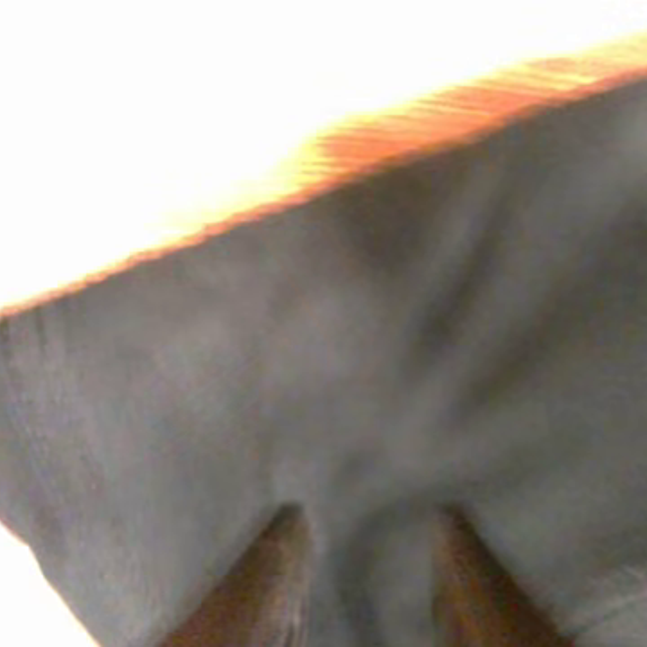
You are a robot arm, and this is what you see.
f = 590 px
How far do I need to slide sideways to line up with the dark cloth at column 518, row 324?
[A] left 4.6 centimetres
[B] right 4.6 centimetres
[B] right 4.6 centimetres
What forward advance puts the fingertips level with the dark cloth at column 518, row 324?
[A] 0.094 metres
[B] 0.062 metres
[A] 0.094 metres
